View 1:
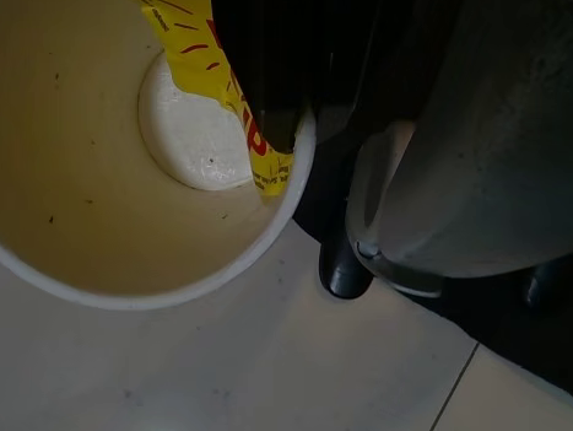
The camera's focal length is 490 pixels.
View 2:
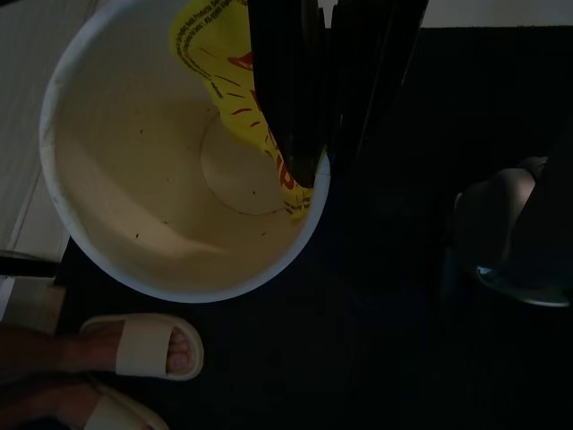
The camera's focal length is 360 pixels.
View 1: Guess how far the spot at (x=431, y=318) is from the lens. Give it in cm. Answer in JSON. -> {"estimate_cm": 60.5}
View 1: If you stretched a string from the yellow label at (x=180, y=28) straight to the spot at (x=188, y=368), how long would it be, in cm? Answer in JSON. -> {"estimate_cm": 56.5}
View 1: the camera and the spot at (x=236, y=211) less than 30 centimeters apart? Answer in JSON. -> {"estimate": true}
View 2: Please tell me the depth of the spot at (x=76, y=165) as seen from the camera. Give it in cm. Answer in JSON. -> {"estimate_cm": 12.3}
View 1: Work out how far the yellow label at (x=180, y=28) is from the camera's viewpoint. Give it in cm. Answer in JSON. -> {"estimate_cm": 10.1}
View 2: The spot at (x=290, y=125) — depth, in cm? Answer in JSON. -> {"estimate_cm": 7.4}
